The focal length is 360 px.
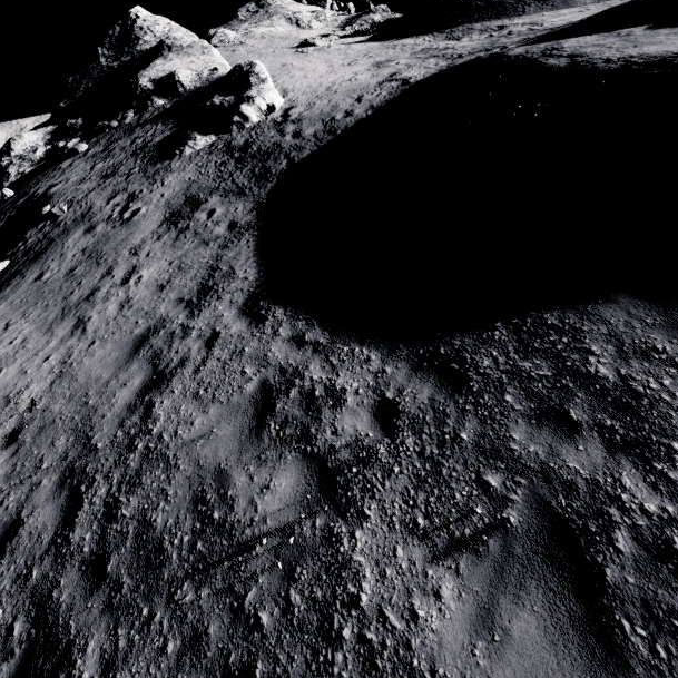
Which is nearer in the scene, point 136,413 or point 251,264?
point 136,413

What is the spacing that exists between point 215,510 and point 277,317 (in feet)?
12.1

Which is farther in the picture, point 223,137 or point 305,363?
point 223,137

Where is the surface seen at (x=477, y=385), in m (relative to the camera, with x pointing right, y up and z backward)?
(1.80, -0.61, -4.68)

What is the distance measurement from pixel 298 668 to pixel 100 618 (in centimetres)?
252

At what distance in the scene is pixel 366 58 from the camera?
2770 cm

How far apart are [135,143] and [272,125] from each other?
34.7 ft

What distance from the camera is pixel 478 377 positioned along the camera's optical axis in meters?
4.76

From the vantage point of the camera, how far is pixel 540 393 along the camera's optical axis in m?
4.30

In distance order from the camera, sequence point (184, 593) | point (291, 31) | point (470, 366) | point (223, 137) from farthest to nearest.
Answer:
point (291, 31) > point (223, 137) > point (470, 366) > point (184, 593)

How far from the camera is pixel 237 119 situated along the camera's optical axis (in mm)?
19081

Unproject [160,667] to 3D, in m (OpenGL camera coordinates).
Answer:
(-1.79, -3.30, -3.65)

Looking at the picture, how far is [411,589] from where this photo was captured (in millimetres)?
3410

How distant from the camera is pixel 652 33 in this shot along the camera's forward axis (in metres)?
9.53

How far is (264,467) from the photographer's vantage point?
4.77 m

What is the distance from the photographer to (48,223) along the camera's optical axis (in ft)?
55.5

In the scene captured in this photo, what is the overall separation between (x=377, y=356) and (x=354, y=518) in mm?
2422

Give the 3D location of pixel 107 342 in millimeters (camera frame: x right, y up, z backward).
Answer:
(-5413, -70, -8295)

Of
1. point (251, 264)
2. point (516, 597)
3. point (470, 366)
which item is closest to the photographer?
point (516, 597)

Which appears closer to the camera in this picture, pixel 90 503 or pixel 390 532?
pixel 390 532

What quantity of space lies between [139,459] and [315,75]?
27.8m

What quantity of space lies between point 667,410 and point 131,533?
6.49m

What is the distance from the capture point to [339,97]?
1888 centimetres
